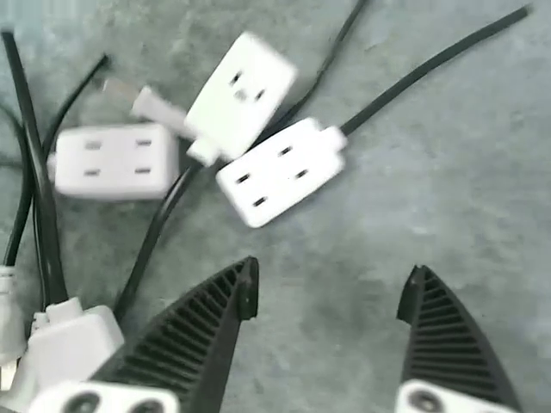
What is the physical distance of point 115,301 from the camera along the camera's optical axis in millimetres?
171

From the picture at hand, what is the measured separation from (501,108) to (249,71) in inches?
5.16

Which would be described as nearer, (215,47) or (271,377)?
(271,377)

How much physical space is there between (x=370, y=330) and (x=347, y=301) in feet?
0.054

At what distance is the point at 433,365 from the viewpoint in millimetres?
85

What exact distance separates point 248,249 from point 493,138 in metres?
0.135

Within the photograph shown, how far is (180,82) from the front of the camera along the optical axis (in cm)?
19.3

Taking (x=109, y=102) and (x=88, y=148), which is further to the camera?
(x=109, y=102)

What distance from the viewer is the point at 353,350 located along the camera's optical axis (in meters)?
0.173

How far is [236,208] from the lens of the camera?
0.182 meters

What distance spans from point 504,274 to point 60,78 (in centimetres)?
23.3

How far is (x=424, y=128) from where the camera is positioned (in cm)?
19.6

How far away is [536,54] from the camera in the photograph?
0.683ft

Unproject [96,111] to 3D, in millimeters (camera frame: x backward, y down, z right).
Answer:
(-188, -46, -90)

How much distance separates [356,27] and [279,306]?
5.84 inches

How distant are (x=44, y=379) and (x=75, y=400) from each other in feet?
0.303

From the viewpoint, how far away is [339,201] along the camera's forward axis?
18.6 cm

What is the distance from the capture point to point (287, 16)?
0.204 m

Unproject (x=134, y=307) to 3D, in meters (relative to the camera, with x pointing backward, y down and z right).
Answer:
(-0.171, 0.044, -0.066)

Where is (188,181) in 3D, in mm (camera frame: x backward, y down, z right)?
(-173, -11, -43)

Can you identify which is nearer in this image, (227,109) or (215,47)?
(227,109)
